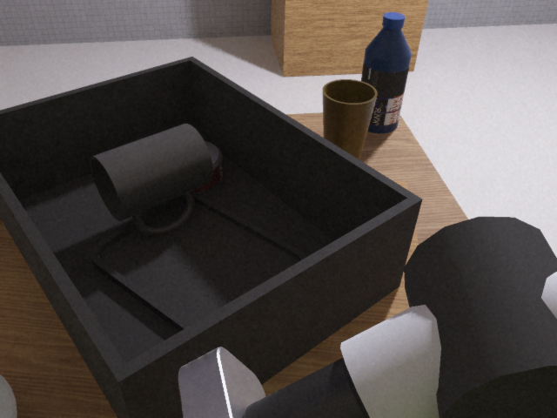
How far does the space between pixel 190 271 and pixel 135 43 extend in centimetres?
262.9

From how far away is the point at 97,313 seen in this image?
0.499m

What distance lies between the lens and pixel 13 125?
1.906 feet

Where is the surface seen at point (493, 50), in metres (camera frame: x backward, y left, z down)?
(-2.894, -1.240, -0.909)

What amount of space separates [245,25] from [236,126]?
248.6 centimetres

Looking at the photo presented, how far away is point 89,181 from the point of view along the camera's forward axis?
26.21 inches

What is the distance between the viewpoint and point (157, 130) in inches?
28.06

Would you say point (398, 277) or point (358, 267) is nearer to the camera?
point (358, 267)

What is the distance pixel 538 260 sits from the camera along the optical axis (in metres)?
0.223

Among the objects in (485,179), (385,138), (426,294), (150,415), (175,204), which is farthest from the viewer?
(485,179)

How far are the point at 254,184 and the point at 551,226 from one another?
143.0 centimetres

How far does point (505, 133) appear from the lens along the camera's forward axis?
2.188 metres

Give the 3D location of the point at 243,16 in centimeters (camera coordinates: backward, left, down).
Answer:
(-291.2, 20.4, -111.2)

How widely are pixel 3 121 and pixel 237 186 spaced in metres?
0.283

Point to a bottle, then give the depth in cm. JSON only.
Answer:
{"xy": [387, 72], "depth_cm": 71.7}

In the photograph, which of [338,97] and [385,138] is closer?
[338,97]

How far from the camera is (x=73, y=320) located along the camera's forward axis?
0.385m

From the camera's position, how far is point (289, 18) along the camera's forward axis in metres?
2.382
